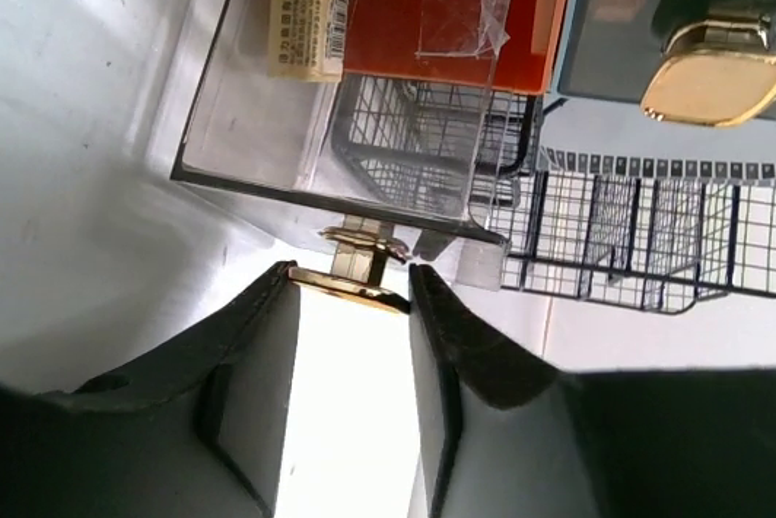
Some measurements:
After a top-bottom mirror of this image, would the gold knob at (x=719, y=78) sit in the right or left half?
right

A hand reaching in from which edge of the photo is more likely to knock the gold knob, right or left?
right

